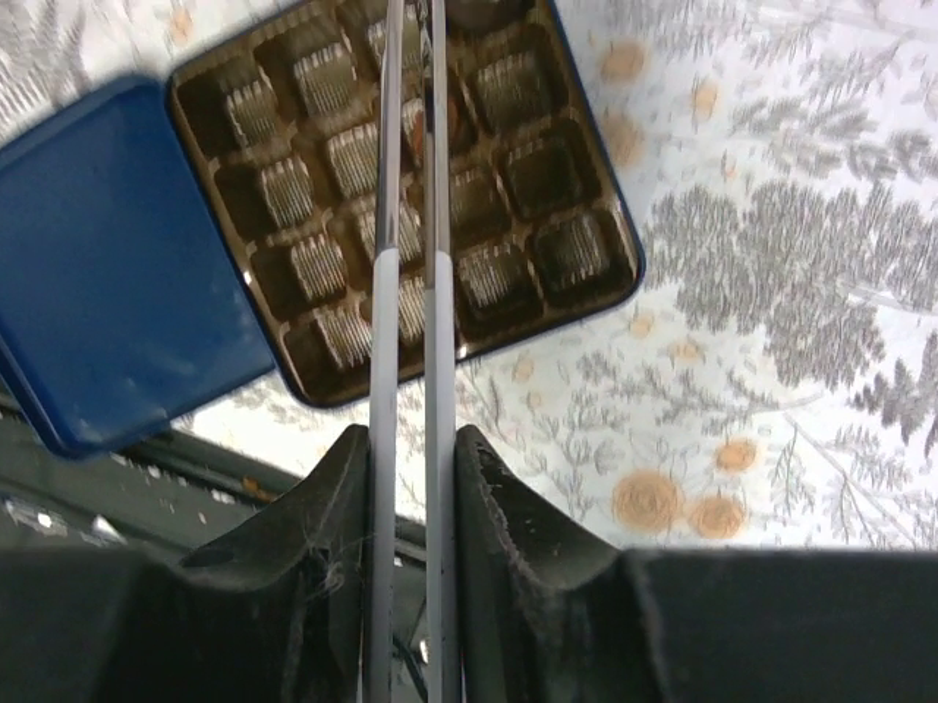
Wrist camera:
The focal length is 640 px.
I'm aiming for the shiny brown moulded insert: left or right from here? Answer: left
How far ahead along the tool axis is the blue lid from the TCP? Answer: ~217 mm
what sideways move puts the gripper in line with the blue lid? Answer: left: 206 mm
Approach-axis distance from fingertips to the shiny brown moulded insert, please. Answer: ~223 mm
